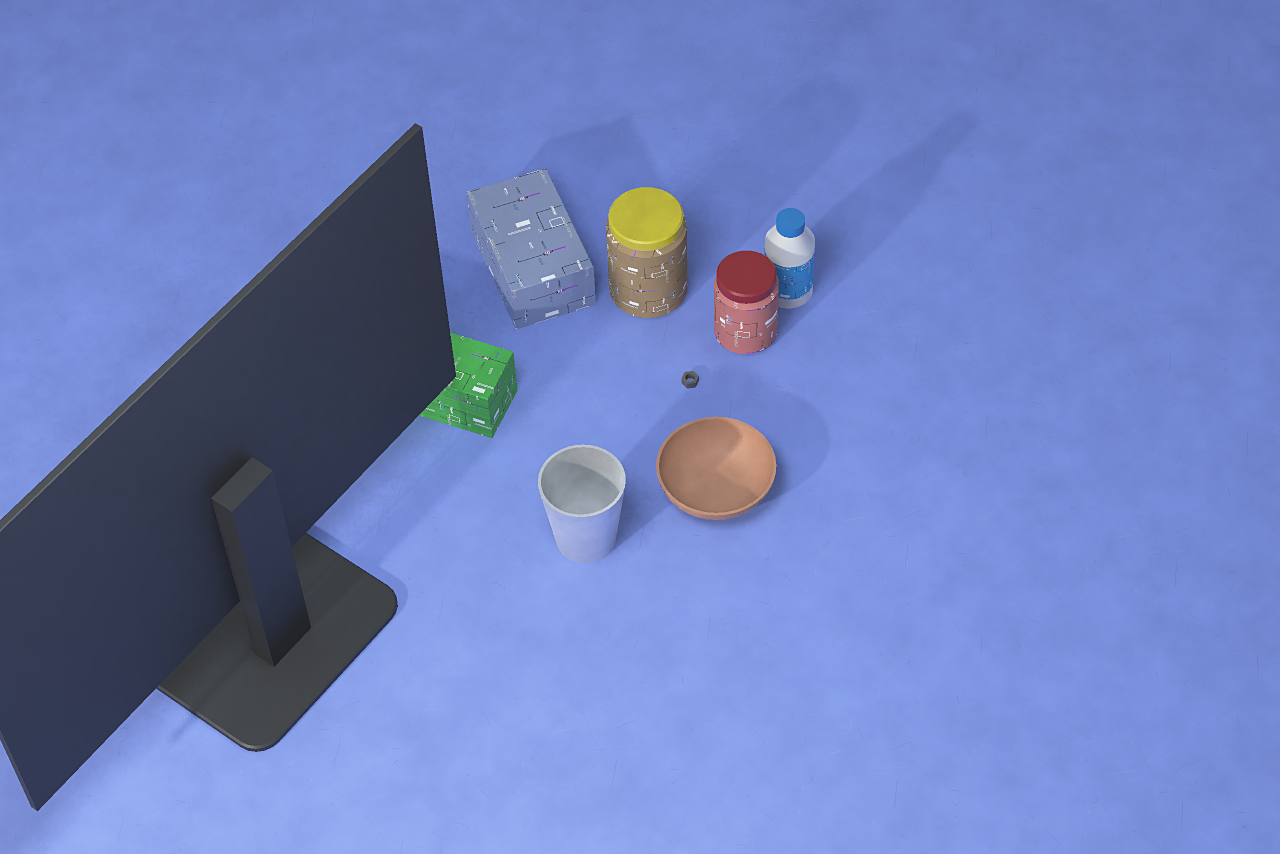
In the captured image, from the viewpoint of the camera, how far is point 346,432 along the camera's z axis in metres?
2.465

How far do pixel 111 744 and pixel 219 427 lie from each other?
0.400 meters

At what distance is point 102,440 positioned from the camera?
211.9 cm

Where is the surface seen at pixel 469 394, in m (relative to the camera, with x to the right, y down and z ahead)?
(-0.173, -0.033, 2.634)

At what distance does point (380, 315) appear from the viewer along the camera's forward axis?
7.901 feet

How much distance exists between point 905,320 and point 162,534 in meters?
0.879

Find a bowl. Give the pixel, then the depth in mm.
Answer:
(716, 467), 2652 mm

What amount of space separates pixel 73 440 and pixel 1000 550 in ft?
3.150

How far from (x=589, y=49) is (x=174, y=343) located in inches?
23.92

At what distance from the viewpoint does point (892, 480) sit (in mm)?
2642

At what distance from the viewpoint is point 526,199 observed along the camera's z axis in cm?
278.7

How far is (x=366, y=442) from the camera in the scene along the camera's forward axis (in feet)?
8.233

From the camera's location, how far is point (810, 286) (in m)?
2.766

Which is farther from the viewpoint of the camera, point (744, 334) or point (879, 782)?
point (744, 334)

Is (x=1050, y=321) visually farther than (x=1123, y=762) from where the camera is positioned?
Yes

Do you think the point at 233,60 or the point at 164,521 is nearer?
the point at 164,521

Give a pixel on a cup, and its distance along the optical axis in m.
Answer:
(583, 500), 2.607 m

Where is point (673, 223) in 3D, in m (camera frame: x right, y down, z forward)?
(0.035, -0.210, 2.683)

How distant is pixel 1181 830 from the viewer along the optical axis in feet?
7.889
